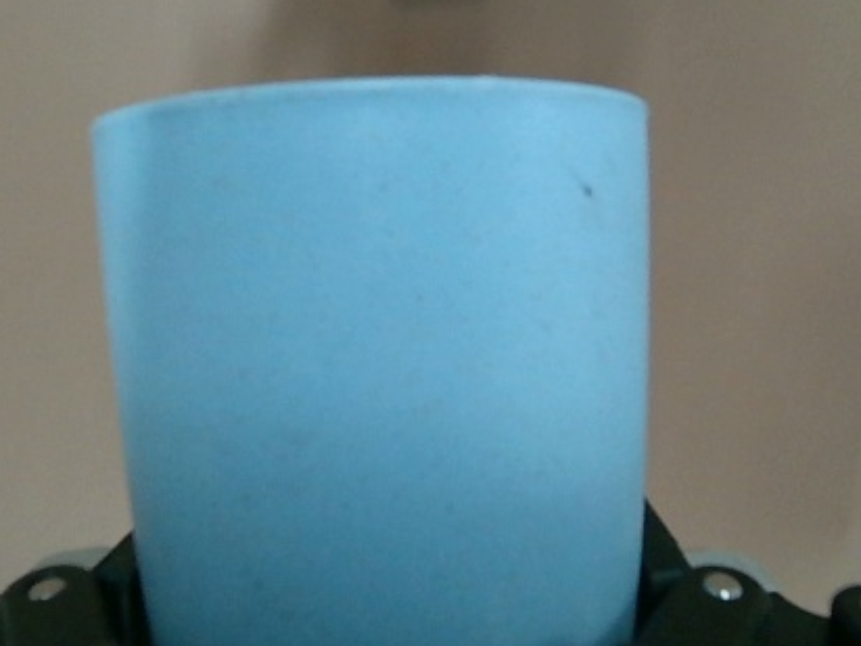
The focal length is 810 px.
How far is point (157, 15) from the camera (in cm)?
44.3
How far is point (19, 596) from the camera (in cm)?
10.8
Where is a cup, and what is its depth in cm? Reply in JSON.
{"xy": [377, 281], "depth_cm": 8.0}
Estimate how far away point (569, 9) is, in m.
0.48
